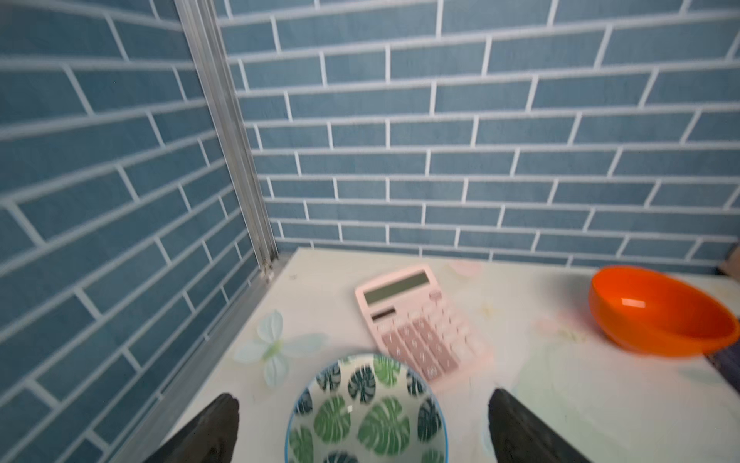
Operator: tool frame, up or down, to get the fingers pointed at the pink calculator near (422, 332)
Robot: down
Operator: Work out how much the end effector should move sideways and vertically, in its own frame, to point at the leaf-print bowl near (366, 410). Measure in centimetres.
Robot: 0.4 right, then 15.6 down
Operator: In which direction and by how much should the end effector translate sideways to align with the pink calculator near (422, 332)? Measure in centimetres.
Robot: 7.2 right
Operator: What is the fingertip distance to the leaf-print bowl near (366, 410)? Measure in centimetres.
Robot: 18.2
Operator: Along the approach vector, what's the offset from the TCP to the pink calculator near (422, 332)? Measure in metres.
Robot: 0.171
